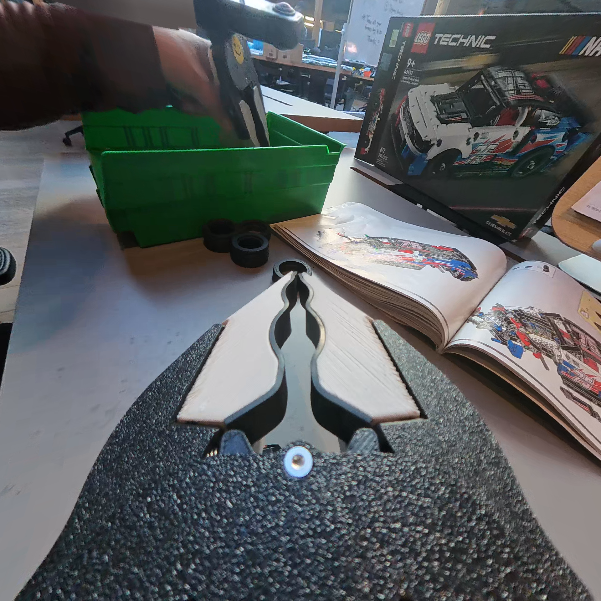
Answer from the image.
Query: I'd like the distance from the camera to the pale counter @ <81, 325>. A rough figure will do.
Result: 21 cm
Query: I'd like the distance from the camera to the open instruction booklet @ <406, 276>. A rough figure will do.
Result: 26 cm
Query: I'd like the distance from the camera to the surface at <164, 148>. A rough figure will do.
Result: 39 cm
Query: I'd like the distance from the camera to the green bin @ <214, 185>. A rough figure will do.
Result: 28 cm
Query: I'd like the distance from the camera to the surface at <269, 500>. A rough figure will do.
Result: 5 cm
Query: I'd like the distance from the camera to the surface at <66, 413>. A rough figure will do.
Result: 16 cm
